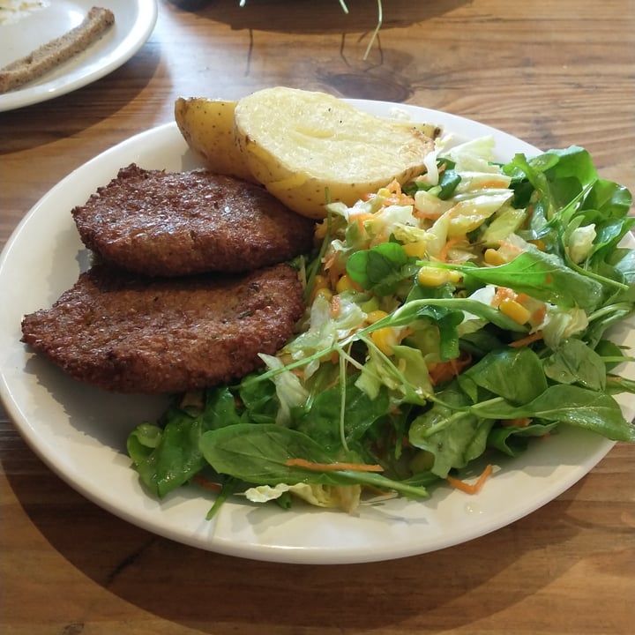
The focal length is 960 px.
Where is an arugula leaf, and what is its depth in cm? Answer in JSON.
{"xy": [274, 455], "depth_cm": 35.3}
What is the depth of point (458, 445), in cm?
35.6
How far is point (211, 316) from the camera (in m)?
0.394
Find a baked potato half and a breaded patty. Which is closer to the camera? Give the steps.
Baked potato half: pixel (324, 148), depth ≈ 44.3 cm
Breaded patty: pixel (165, 328), depth ≈ 38.5 cm
Comparison: 38.5 < 44.3
Closer to the camera: breaded patty
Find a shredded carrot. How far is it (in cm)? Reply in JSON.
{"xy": [332, 466], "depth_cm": 35.3}
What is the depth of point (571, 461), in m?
0.350
